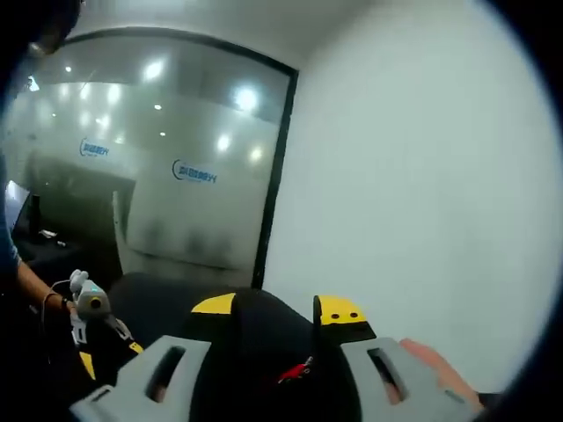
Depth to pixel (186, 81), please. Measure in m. 0.837 m
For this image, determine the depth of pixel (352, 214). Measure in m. 0.547 m
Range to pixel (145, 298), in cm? 44.0 cm
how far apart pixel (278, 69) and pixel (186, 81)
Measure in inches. 28.3 in
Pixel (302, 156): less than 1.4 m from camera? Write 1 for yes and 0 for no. 1
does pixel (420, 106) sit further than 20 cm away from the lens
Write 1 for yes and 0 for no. 1
